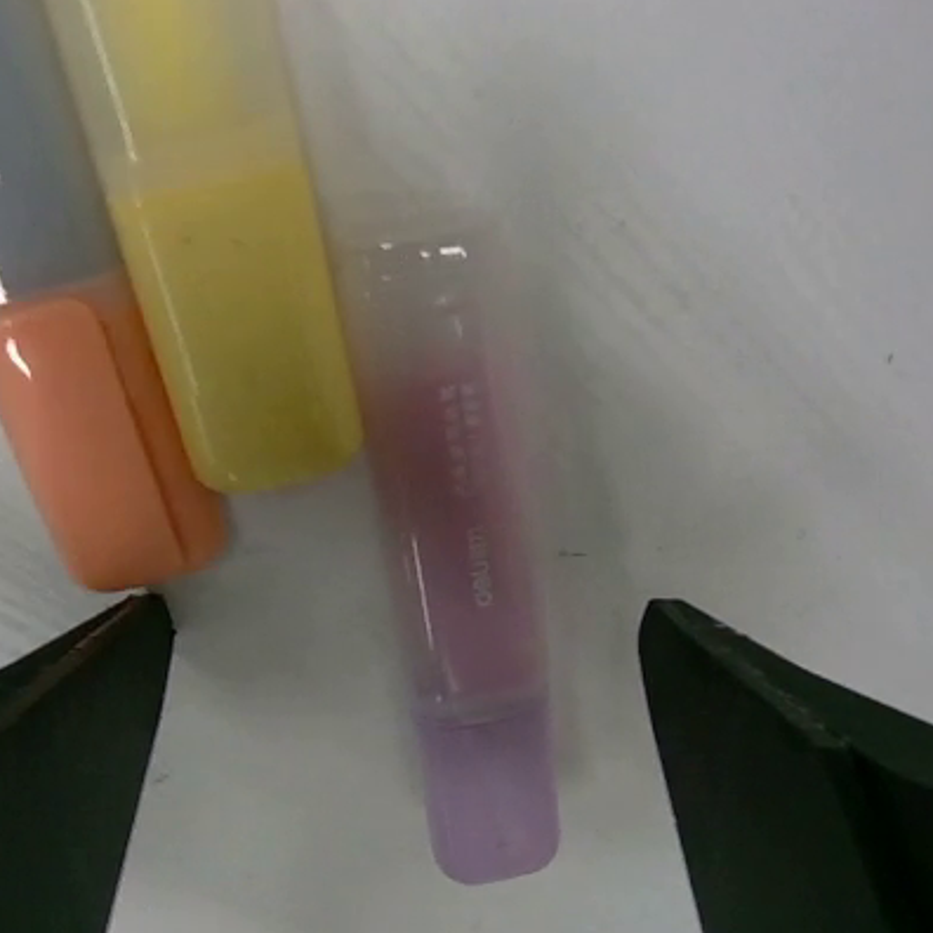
Q: If I tell someone standing where the camera is to look left of the yellow highlighter at x=163, y=12 to find the pink highlighter at x=437, y=396, is that correct advice?
A: No
Q: Someone named the side of the pink highlighter at x=437, y=396 that the yellow highlighter at x=163, y=12 is on and got it right. Which side did they name, left or right?
A: Left
